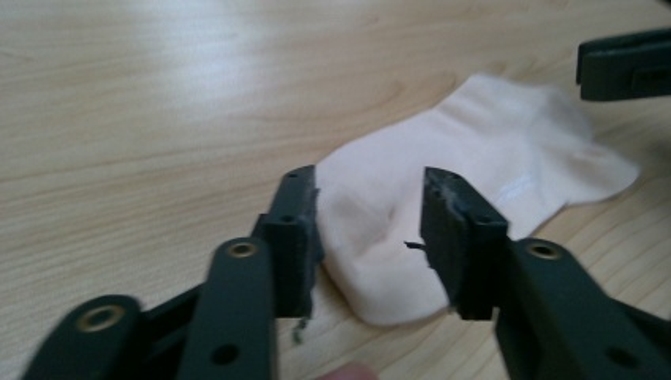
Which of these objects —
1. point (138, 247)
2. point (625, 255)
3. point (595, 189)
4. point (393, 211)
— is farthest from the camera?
point (595, 189)

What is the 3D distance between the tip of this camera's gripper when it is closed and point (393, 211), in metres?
0.024

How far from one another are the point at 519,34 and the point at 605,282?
201 mm

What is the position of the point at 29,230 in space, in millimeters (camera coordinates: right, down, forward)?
(-98, 13, 109)

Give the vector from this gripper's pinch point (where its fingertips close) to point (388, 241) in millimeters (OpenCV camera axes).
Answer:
(9, 11, 10)

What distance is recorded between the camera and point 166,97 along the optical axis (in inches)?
5.96

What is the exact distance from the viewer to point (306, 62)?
18.7 cm

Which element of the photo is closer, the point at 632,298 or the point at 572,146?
the point at 632,298

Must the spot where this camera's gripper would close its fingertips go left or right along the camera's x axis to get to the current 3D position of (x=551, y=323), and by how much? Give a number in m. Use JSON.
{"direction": "right", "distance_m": 0.023}

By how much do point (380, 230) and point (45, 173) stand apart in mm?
121

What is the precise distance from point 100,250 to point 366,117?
0.124 m

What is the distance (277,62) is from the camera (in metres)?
0.181

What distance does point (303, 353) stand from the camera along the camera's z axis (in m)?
0.107

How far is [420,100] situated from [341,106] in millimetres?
48

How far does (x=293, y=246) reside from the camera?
7.1cm

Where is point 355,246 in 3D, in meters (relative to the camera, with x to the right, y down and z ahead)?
(0.007, 0.019, 0.116)

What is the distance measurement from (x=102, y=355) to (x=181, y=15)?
0.615 feet

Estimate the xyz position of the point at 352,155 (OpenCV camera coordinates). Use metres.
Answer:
(0.007, -0.015, 0.149)

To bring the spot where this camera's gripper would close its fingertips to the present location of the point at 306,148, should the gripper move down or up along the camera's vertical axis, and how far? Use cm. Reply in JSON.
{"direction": "up", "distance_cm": 2.6}

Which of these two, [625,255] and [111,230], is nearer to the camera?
[111,230]

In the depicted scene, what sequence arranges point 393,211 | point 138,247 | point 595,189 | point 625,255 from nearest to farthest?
1. point 138,247
2. point 393,211
3. point 625,255
4. point 595,189

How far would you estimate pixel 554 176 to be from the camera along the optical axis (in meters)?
0.181

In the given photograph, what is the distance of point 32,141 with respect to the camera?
12.5 centimetres

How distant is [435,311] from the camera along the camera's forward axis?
0.118 metres

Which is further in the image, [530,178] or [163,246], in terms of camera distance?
[530,178]

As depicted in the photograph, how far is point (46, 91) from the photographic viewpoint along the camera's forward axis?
0.139 meters

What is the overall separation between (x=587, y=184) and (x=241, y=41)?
202mm
